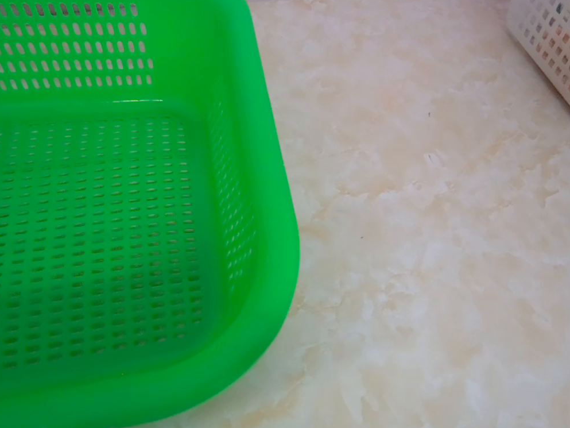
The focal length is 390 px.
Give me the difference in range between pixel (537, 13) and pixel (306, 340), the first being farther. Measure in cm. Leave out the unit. 12.3
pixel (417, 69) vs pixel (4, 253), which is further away pixel (417, 69)
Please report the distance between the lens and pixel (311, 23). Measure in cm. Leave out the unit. 39.6
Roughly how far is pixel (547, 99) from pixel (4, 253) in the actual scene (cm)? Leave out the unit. 47.4
